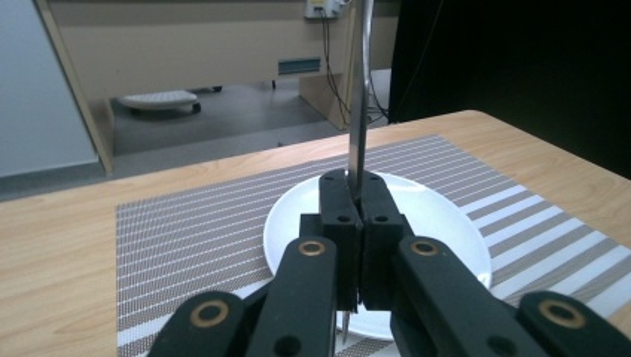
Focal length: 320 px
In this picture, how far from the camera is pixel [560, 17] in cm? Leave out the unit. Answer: 105.0
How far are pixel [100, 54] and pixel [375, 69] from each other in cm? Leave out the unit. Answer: 122.6
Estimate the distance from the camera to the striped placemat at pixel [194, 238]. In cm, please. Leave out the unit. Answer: 30.2
